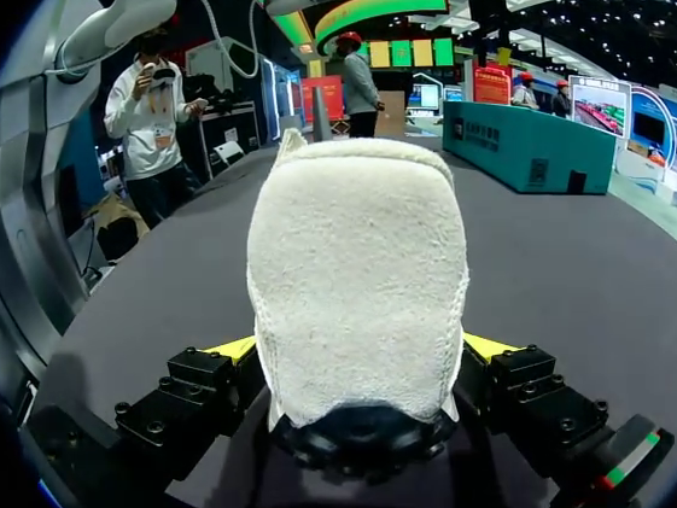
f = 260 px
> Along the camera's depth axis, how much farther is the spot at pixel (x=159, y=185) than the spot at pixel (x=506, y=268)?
My estimate is 83.8 centimetres.
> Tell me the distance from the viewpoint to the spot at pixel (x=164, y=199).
Depth: 107.5 centimetres.
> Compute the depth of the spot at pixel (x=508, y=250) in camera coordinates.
Roughly 21.1 centimetres from the viewpoint.
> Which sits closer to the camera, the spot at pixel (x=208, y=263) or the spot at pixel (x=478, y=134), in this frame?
The spot at pixel (x=208, y=263) is the nearer one.
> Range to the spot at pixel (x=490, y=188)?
Close to 35.1 centimetres.
